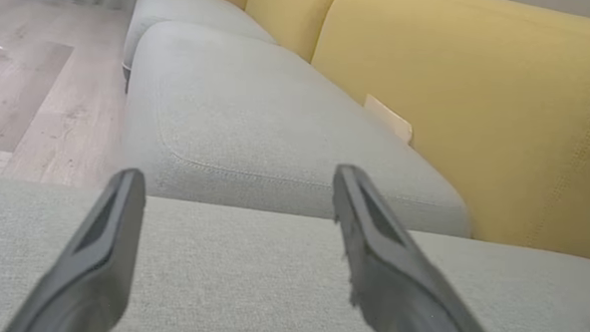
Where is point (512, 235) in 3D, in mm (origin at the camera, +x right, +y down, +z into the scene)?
(355, 113, 851)

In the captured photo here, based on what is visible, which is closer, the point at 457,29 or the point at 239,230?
the point at 239,230

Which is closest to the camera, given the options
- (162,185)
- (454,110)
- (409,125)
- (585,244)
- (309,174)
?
(162,185)

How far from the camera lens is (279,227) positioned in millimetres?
498

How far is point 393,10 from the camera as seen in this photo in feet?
4.344

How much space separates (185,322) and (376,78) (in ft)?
3.604

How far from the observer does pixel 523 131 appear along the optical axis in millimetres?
852

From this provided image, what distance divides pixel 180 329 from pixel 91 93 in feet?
5.298

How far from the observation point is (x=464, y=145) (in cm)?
97.3

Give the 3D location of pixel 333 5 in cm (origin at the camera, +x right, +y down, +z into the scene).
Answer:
(13.0, -55.7, 168.6)

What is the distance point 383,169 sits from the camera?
82.6 centimetres

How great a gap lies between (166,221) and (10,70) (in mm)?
1606

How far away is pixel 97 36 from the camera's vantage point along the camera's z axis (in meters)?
2.521

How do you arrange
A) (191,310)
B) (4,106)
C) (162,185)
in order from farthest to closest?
1. (4,106)
2. (162,185)
3. (191,310)

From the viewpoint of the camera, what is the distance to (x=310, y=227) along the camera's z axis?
0.521 m

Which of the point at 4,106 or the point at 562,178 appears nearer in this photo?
the point at 562,178

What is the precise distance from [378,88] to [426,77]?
0.191 metres

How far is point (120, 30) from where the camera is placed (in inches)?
110.54

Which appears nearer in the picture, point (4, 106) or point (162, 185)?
point (162, 185)

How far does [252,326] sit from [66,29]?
2612 millimetres

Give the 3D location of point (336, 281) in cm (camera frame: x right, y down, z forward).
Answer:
(3.3, 9.6, 42.1)

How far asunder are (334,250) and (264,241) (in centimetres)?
7.0

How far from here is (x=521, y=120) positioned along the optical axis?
33.83 inches
